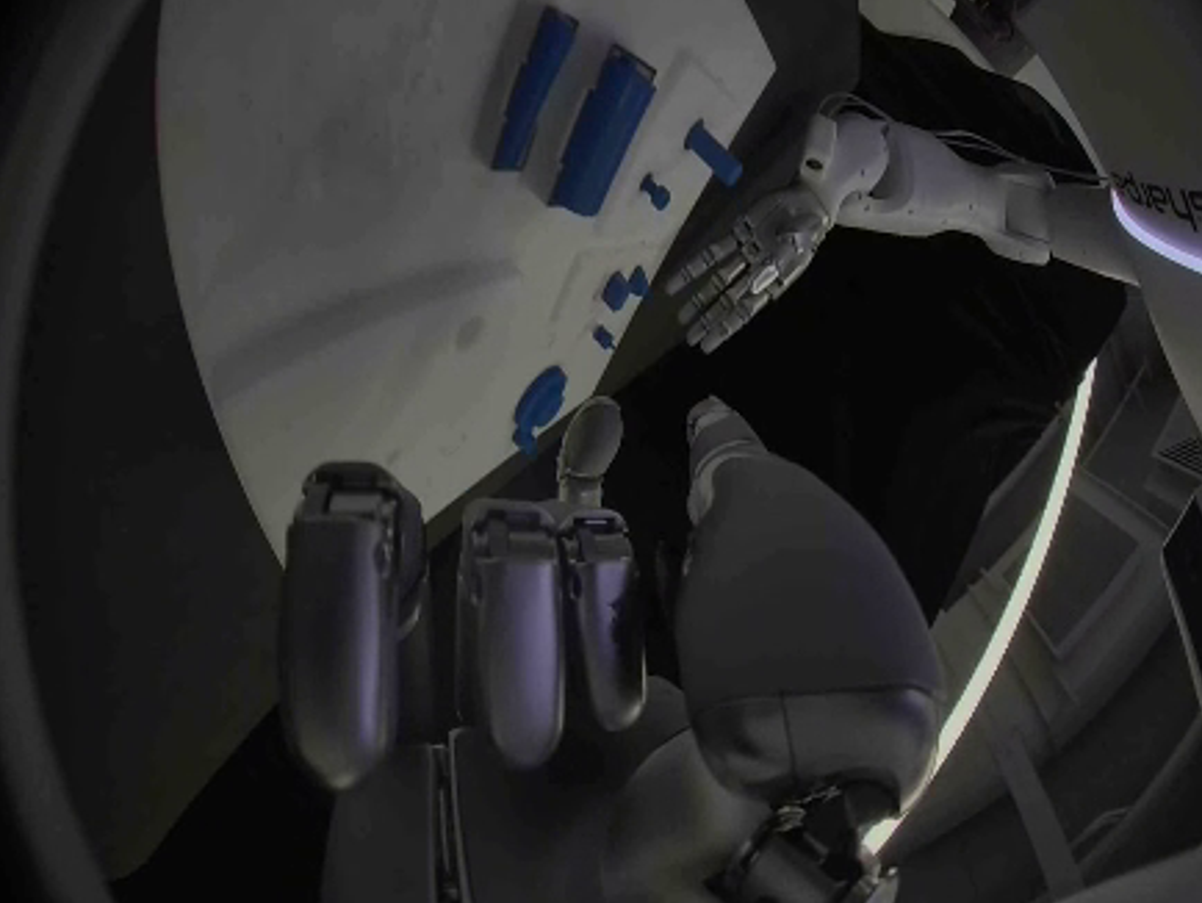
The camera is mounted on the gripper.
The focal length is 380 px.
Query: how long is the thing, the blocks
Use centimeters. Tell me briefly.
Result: Probably 6.2 cm.
